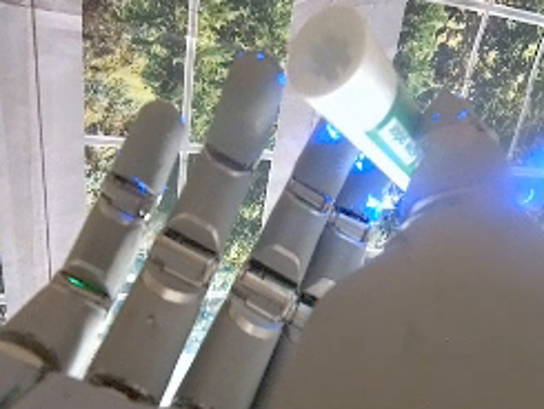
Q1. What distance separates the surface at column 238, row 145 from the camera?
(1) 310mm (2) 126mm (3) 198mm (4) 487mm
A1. 2

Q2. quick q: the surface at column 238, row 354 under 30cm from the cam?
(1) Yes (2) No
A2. 1

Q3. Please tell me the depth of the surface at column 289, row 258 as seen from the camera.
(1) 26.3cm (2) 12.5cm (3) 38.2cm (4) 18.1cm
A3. 2

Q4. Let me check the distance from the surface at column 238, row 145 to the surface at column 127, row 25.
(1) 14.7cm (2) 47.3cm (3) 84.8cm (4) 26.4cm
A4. 2

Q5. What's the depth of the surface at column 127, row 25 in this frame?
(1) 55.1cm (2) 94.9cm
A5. 1

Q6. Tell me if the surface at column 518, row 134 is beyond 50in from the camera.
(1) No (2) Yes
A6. 1

